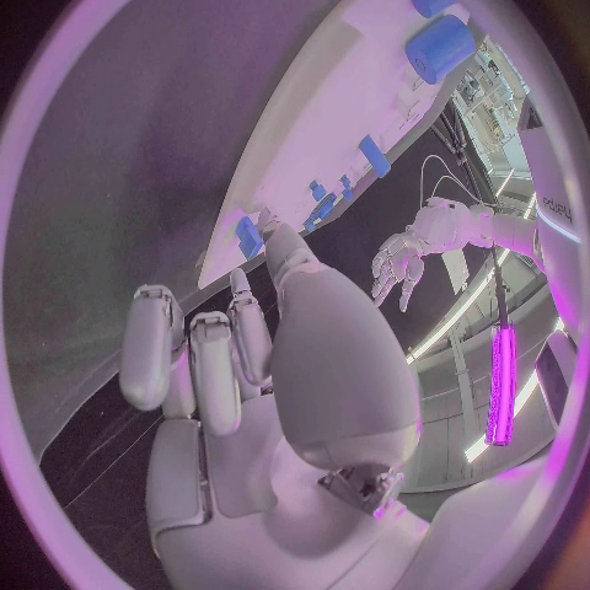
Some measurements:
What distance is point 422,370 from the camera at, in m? approx. 2.127 m
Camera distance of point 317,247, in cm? approx. 96.8 cm
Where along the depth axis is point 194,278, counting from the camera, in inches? approx. 6.4 in
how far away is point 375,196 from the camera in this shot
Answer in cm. approx. 66.3 cm
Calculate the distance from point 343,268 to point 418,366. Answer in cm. approx. 243.5 cm
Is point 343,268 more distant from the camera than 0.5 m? yes
